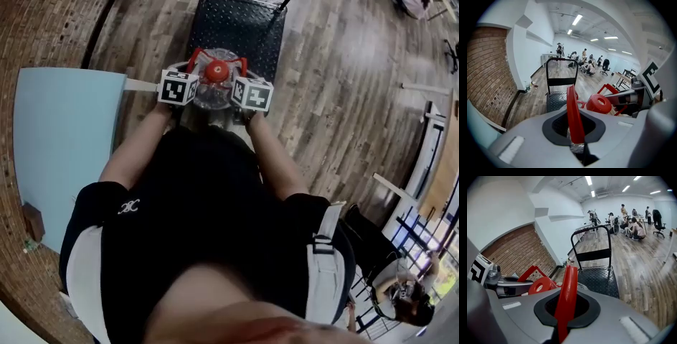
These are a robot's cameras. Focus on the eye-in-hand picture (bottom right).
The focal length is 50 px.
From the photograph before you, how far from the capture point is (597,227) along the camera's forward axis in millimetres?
554

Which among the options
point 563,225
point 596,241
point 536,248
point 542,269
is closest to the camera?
point 536,248

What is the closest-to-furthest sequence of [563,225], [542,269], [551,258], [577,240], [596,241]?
1. [542,269]
2. [551,258]
3. [563,225]
4. [596,241]
5. [577,240]

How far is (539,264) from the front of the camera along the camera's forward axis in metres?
1.12

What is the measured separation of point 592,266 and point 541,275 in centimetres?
112.1

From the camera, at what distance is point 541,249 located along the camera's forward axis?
3.879ft

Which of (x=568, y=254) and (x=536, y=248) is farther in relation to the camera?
(x=568, y=254)

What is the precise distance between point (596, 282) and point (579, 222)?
399.5 cm

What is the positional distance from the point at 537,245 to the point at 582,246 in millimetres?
1728

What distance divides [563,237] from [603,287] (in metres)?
1.89

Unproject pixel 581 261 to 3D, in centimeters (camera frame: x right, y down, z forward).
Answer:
(14.1, 1.4, 84.1)

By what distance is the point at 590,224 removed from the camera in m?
2.24

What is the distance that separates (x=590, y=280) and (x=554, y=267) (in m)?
1.07

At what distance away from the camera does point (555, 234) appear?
1.30 meters

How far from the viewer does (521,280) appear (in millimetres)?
109

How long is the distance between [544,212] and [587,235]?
2.92 metres

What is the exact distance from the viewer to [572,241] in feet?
2.37

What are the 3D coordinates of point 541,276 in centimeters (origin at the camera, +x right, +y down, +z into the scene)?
(-72.3, 38.6, 112.1)

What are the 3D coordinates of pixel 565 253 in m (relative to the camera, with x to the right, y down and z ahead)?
(-0.196, -0.193, 1.624)

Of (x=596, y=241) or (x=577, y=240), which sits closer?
(x=596, y=241)

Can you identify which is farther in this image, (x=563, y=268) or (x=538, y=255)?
(x=563, y=268)

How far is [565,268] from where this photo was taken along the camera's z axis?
1.48 m

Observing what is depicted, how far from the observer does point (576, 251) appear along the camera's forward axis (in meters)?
2.10
